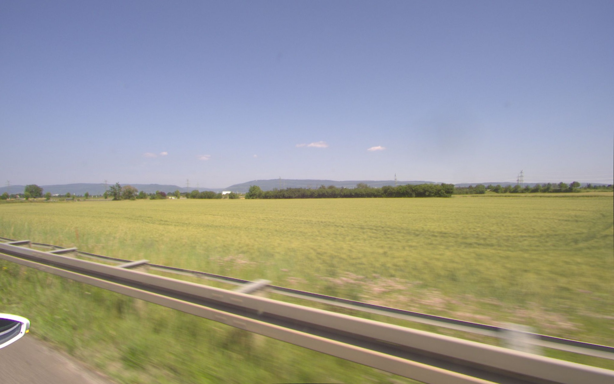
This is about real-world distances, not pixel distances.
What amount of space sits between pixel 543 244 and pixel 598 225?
1357 centimetres

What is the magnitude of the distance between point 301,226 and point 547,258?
610 inches

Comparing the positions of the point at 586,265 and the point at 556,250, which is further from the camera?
the point at 556,250

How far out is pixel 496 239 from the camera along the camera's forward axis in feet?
56.9

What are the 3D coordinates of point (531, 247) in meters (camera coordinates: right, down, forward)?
(10.89, 2.30, 15.21)

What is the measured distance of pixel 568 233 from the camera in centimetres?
1958

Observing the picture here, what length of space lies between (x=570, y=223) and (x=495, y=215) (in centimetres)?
795

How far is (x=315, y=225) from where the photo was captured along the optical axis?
2452cm

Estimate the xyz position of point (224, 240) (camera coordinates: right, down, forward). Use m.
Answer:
(-3.47, 1.72, 13.22)

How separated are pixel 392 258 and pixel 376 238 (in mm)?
8023

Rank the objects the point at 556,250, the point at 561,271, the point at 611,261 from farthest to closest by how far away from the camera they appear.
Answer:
the point at 556,250 > the point at 611,261 > the point at 561,271

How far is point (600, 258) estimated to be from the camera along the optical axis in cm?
1082

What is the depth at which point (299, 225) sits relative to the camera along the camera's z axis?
24.1 m

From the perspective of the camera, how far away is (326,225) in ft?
80.6

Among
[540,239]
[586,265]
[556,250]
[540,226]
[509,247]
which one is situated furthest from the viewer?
[540,226]

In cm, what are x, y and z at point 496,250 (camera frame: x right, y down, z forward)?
(825, 218, 1370)

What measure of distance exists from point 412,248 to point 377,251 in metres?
2.52

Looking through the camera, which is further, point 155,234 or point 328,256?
point 155,234

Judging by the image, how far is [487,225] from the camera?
23.4 meters

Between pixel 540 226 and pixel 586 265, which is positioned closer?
pixel 586 265

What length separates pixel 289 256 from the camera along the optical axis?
32.9 ft

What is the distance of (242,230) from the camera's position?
2104 cm

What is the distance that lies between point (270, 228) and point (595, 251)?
17.3m
